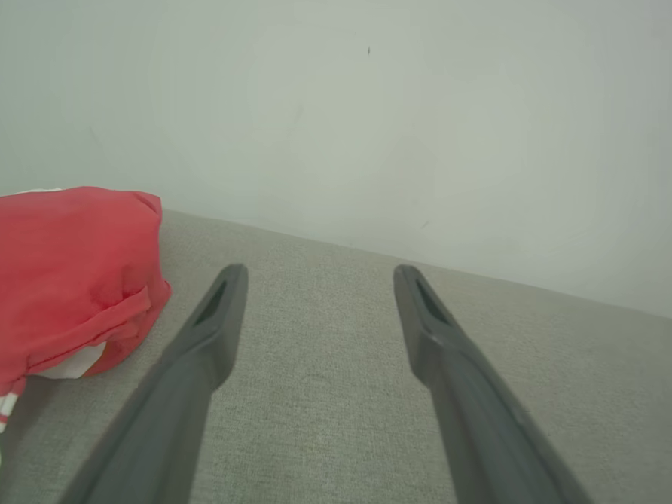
**Question:** What's the range from the camera to pixel (278, 236)?
**Answer:** 45.7 cm

**Question:** Quick sanity check: pixel (288, 396) more than 11 cm out from the camera? Write 1 for yes and 0 for no.
**Answer:** 1

**Question:** How far back from the lens is pixel (160, 92)?
**Answer:** 54.4 cm

**Question:** Give the depth of pixel (310, 461) relative to the camera.
**Answer:** 21.1 cm

**Question:** Estimate how far pixel (319, 102) lies from pixel (278, 236) in the physical scene.
**Answer:** 24.9 cm

